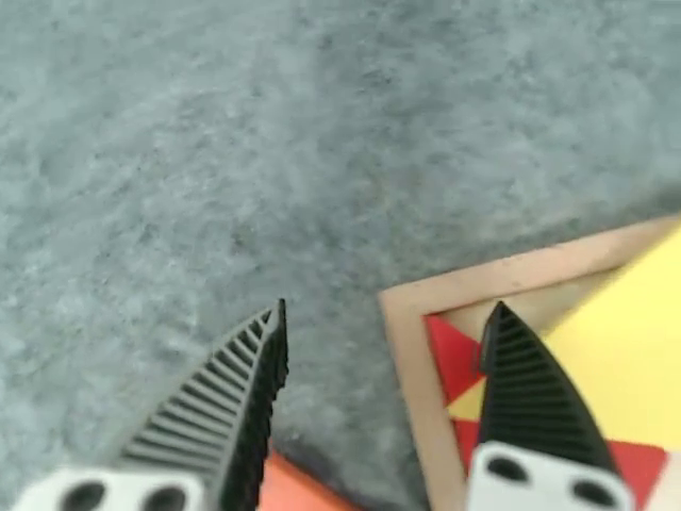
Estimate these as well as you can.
[request] i need the depth for the spot at 273,466
In meters, please. A rough figure will do.
[reply] The camera is 0.13 m from the spot at 273,466.
[request] i need the depth for the spot at 501,385
In meters, please. A rough figure will do.
[reply] The camera is 0.09 m from the spot at 501,385.
[request] i need the depth for the spot at 509,244
In meters, please. A rough figure will do.
[reply] The camera is 0.14 m from the spot at 509,244.
